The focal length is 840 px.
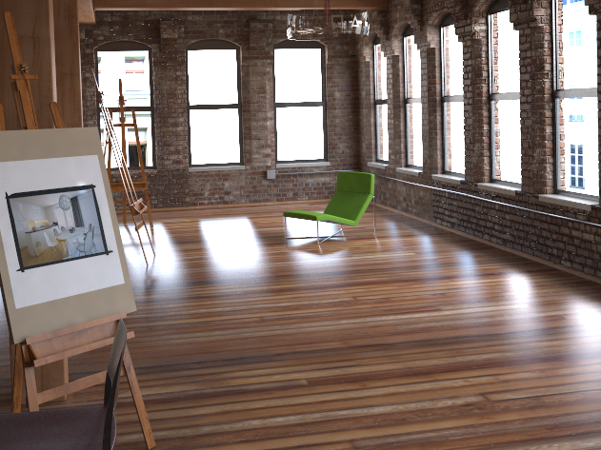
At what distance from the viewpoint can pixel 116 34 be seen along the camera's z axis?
44.4 feet

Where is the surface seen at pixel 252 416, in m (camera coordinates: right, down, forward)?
(-0.25, 1.01, 4.60)

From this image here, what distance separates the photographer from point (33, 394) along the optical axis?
378 centimetres

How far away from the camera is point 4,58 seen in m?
4.61

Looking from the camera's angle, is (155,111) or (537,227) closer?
(537,227)

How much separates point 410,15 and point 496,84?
6.99ft

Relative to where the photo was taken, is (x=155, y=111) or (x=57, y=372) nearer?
(x=57, y=372)

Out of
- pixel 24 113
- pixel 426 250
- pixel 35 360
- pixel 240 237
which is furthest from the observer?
pixel 240 237

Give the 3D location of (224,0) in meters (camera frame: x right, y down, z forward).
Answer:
(-1.11, -3.25, 12.00)

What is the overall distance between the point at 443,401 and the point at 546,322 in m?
1.91

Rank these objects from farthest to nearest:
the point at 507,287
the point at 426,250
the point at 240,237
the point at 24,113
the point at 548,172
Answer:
the point at 240,237
the point at 426,250
the point at 548,172
the point at 507,287
the point at 24,113

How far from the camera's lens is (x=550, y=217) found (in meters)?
8.35

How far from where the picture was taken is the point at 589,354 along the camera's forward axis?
5.49 meters

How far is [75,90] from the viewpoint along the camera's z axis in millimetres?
8926

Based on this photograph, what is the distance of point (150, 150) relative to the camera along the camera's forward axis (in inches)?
555

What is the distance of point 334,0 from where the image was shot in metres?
12.4

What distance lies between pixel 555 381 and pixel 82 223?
2835 mm

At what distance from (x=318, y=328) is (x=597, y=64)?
3439 millimetres

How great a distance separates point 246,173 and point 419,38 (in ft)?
14.0

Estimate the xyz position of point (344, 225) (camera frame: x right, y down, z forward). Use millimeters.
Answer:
(602, 8, 11632)

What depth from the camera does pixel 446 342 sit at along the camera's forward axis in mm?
5875

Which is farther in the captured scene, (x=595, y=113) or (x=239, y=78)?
(x=239, y=78)

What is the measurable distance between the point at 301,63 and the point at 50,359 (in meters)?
11.3
